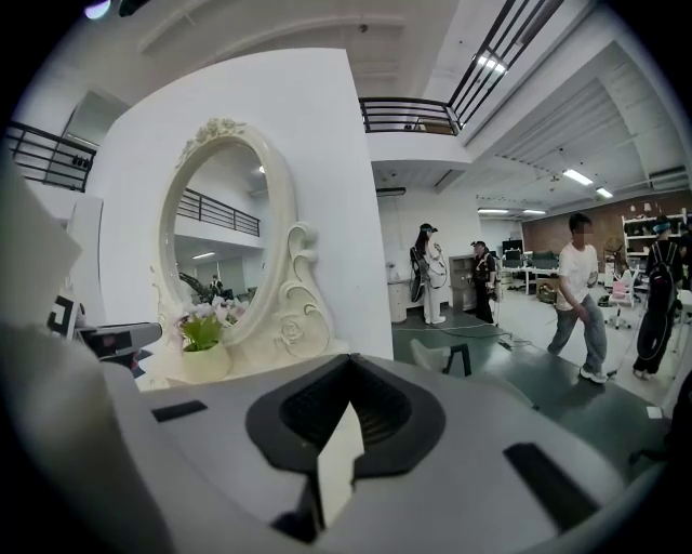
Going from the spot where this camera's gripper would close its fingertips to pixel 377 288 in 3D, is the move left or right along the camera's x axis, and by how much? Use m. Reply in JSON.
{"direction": "right", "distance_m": 0.077}

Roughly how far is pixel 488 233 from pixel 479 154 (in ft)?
9.618

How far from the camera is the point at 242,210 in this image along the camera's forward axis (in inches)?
15.94

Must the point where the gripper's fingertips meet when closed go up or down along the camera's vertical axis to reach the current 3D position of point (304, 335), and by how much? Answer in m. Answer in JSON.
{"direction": "down", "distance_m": 0.081}

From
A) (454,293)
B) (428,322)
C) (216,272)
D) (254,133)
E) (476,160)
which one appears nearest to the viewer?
(254,133)

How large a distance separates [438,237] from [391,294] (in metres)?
1.604

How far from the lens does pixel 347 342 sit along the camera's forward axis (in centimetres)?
38.7

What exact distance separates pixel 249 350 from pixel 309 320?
19.7cm

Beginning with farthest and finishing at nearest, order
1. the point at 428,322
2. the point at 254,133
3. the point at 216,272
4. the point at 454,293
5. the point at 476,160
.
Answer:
1. the point at 454,293
2. the point at 428,322
3. the point at 476,160
4. the point at 216,272
5. the point at 254,133

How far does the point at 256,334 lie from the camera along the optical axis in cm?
36.4

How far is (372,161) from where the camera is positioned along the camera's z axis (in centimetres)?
184.0

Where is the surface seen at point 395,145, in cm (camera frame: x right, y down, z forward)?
(61.8, -174.2, 181.3)

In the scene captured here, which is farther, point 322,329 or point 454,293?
point 454,293

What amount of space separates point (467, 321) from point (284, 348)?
294.5 centimetres

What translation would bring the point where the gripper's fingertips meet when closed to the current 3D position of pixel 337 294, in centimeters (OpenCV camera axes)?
(-2.0, -0.7, 28.5)

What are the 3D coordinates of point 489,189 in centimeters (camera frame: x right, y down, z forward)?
(325.7, -199.4, 285.3)

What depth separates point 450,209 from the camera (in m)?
3.094

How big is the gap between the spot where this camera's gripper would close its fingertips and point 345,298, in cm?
28.5

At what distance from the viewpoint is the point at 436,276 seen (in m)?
2.504

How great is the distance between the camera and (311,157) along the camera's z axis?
0.373 metres

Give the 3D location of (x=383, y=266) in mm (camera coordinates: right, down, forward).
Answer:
(83, -22, 389)

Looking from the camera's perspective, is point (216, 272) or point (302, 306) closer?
point (302, 306)

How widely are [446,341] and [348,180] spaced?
230.0 centimetres

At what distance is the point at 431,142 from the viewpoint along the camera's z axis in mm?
1791

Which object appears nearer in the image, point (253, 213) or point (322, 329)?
point (322, 329)

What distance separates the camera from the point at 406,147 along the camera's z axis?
1.810m

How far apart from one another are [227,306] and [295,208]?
306 mm
